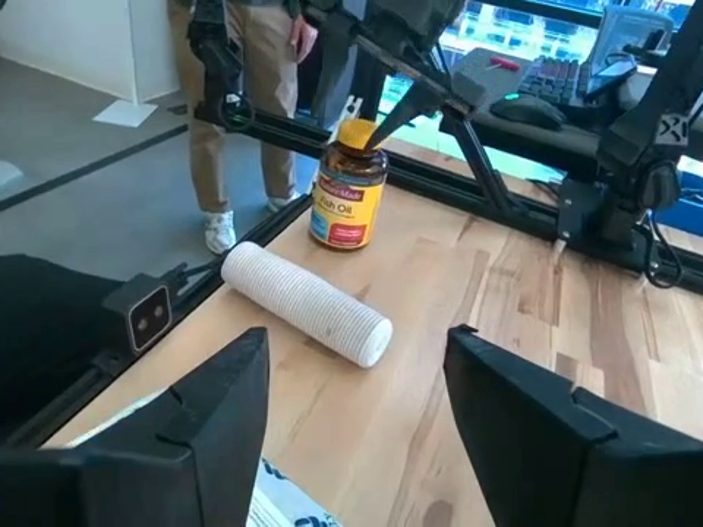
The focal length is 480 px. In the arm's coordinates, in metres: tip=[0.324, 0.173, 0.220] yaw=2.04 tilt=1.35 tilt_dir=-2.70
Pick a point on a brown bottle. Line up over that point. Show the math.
Brown bottle: pixel (346, 191)
Spot straight below the gripper: below the image
Error right in the image ≈ 0.033 m
Error up in the image ≈ 0.375 m
Image right, in the arm's axes = (cos(yaw), sin(yaw)) = (cos(2.04), sin(2.04)) = (-0.452, 0.892)
Image up, in the arm's axes = (-sin(yaw), cos(yaw)) = (-0.892, -0.452)
Move = error right × image right + error up × image up = 0.033 × (-0.452, 0.892) + 0.375 × (-0.892, -0.452) = (-0.349, -0.140) m
Target = tip + move = (0.324, 0.173) + (-0.349, -0.140) = (-0.025, 0.033) m
Length of the move = √((-0.349)² + (-0.140)²) = 0.376 m
Lined up to begin with (within 0.02 m)? 0.376 ≥ 0.02, so no
